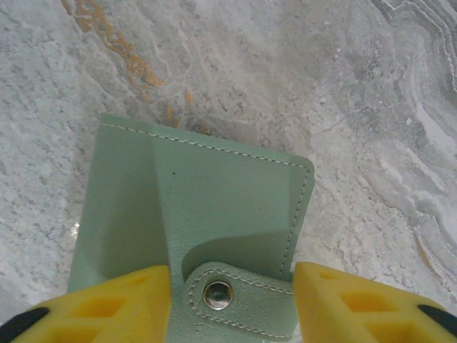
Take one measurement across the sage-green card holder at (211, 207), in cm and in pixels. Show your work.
Real span ≈ 7.0 cm
Edges: (81, 218), (291, 257)
Span in pixels = √((291 − 81)² + (257 − 218)²) = 214 px
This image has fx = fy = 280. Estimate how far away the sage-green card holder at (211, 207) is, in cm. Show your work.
Depth = focal length × real span / span in pixels = 280 × 7.0 / 214 = 9.2 cm
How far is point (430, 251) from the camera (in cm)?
12.1
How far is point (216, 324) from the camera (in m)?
0.090
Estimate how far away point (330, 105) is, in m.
0.108
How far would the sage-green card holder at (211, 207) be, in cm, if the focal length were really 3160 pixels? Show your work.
Depth = focal length × real span / span in pixels = 3160 × 7.0 / 214 = 103.4 cm
